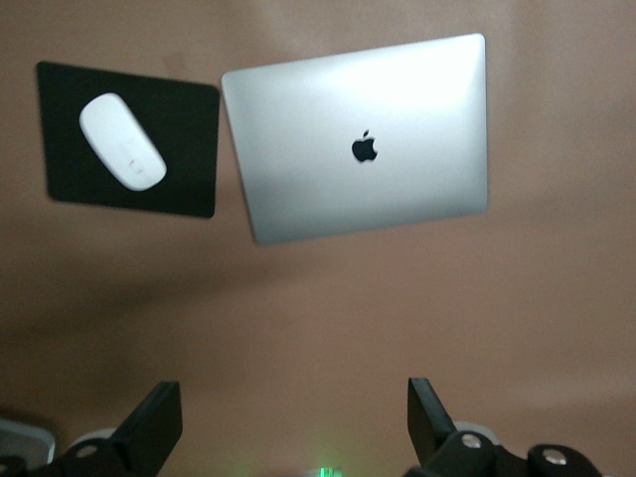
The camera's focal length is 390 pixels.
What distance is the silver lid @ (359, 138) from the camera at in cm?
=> The camera is 46.3 centimeters from the silver lid @ (359, 138).
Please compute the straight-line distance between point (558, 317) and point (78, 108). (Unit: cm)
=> Close to 69.5 centimeters.
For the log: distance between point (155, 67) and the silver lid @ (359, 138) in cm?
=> I get 24.8 centimeters.
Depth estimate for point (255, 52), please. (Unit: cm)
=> That's 43.5 centimeters.
